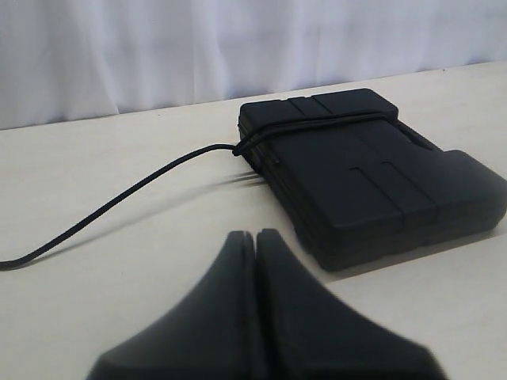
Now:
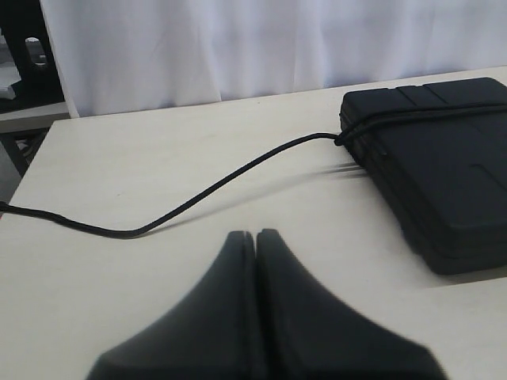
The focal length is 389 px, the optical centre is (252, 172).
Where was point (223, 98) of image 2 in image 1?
[120, 111]
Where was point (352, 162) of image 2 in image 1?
[251, 171]
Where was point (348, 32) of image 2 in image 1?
[244, 45]
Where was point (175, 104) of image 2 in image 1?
[66, 119]
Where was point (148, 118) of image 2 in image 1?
[35, 134]
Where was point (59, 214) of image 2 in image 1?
out of view
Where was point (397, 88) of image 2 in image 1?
[288, 99]
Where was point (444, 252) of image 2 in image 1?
[330, 251]
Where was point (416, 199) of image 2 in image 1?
[305, 203]
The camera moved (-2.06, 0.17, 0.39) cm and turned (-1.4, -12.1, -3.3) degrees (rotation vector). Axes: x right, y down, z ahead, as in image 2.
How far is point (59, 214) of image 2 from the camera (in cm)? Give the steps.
In image 1: out of view, so can't triangulate
Depth by eye ≈ 44.6 cm
